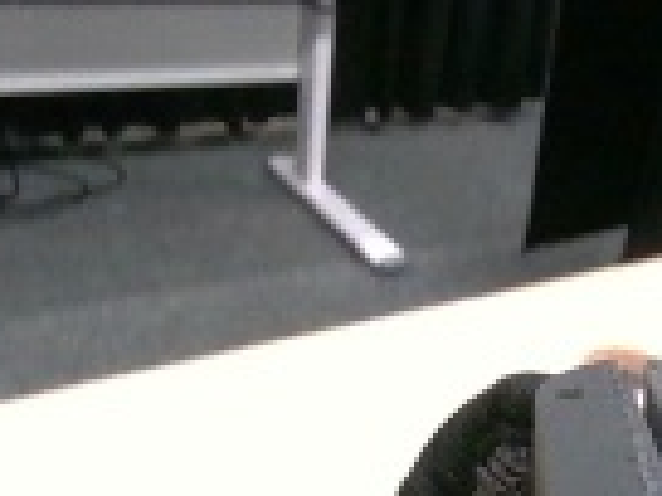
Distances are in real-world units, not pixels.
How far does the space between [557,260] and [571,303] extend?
5.536 ft

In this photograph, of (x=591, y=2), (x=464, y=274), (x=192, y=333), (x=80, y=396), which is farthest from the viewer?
(x=464, y=274)

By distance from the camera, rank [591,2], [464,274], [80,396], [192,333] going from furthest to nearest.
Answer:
[464,274]
[192,333]
[591,2]
[80,396]

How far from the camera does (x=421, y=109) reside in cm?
289.2

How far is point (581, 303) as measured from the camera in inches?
22.45

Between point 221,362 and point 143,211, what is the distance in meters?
1.788

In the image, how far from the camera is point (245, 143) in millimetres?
2638

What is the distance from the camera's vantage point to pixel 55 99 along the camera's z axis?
8.029ft

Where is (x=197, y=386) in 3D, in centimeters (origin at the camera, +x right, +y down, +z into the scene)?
(-5.7, 6.2, 48.0)

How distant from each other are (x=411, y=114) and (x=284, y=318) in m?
1.135

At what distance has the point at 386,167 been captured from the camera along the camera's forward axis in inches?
101.66

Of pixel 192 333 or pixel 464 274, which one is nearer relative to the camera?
pixel 192 333

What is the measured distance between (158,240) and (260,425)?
1.715 meters

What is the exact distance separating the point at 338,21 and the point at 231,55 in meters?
0.536

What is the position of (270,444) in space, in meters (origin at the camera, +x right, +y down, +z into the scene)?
(-0.024, 0.082, 0.443)

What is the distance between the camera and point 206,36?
2.176 meters

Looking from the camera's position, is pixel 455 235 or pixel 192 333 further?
pixel 455 235

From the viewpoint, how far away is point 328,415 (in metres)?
0.464

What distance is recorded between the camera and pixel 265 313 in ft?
6.343

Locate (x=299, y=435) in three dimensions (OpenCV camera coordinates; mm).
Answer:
(-12, 79, 451)

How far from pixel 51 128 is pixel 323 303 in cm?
83.9

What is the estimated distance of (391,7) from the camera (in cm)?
273.3
